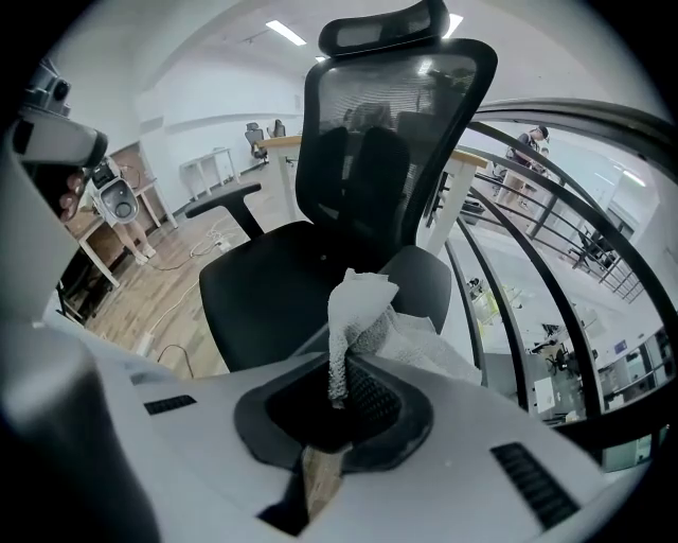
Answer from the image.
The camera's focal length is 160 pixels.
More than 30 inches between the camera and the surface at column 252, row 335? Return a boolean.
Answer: False
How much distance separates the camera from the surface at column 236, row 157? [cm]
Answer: Approximately 279.4 centimeters.
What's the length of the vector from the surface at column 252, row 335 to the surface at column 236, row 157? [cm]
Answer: Approximately 433.0 centimeters.
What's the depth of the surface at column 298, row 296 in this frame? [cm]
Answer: Approximately 37.7 centimeters.
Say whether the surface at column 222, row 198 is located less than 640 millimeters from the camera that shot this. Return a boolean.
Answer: True
